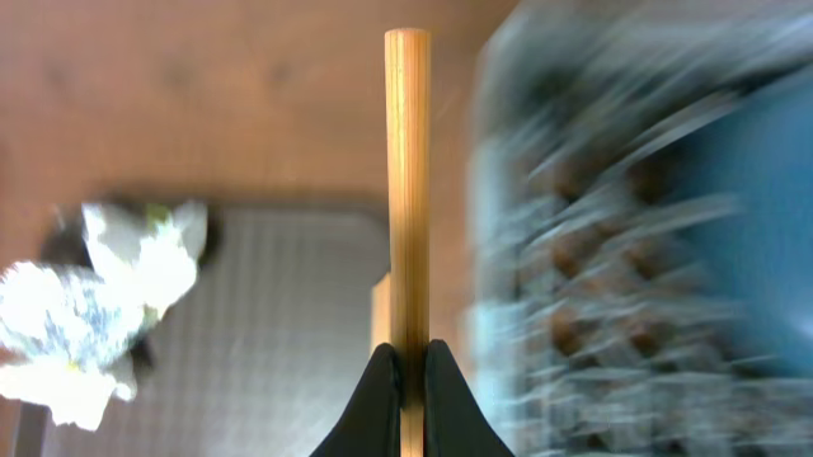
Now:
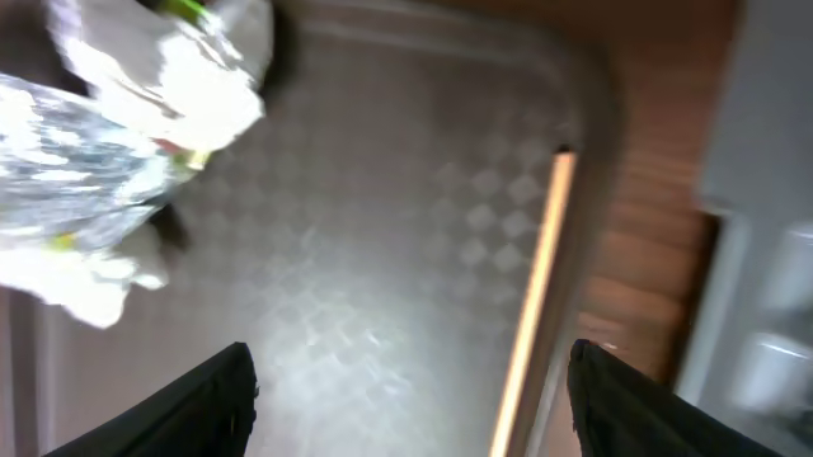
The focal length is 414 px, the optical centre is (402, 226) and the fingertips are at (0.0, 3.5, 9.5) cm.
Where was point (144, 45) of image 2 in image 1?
[131, 242]
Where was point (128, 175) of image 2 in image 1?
[116, 321]
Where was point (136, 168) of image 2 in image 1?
[119, 314]
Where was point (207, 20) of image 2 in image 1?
[169, 221]
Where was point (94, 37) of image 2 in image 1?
[105, 241]
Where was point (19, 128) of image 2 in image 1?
[55, 303]
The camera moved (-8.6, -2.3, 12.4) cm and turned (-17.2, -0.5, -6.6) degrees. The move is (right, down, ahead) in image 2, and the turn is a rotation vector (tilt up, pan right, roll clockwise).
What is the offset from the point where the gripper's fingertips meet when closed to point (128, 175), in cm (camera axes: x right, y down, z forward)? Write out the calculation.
Same point in image 1: (116, 321)
Lens distortion: small, but the shift is too small to rely on once the turn is undone
Depth by eye ≈ 18.8 cm
Right of the camera ≈ -12.6 cm
Down from the camera ≈ -2.3 cm
Offset = (right, down, depth) - fingertips = (-12.6, -2.3, 18.8) - (0.0, 3.5, 9.5) = (-12.6, -5.8, 9.3) cm
Would the fingertips close on that exact spot? no
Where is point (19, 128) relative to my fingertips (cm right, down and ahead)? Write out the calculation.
Same point in image 1: (55, 303)
Lens distortion: small
Corrected for the turn = (55, 303) rotated by (17.2, 0.5, 6.6) degrees = (60, 138)
Parallax in x = 60 - 19 = 41 px
Pixels from centre = 60 - 402 = -342 px
Depth = (focal length · move right - pixels from centre · move ahead) / parallax = (414 · (-8.6) - (-342) · 12.4) / 41 = (-3560.4 - (-4240.8)) / 41 = 680.4 / 41 = 16.6 cm
Right of the camera ≈ -15.6 cm
Down from the camera ≈ -4.0 cm
Offset = (right, down, depth) - fingertips = (-15.6, -4.0, 16.6) - (0.0, 3.5, 9.5) = (-15.6, -7.5, 7.1) cm
Would the fingertips close on that exact spot? no
